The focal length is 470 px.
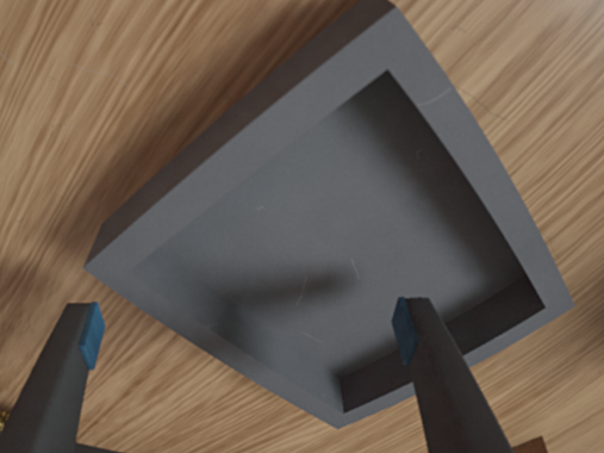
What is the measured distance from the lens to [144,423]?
0.178 metres

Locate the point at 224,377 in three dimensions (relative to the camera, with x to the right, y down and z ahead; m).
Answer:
(-0.026, 0.052, 0.157)

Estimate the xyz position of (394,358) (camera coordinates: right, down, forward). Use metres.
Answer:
(0.030, 0.042, 0.146)

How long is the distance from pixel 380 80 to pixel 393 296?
6.4 centimetres

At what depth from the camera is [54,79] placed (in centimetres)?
8.9

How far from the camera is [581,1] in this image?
8.6 centimetres

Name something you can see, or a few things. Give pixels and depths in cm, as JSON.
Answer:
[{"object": "tray", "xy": [335, 225], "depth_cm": 11.5}]

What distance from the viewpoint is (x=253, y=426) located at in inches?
7.09

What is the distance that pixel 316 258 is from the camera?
0.121m

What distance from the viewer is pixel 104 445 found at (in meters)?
0.193

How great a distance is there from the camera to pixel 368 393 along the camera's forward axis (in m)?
0.144

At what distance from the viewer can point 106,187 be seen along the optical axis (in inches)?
4.23
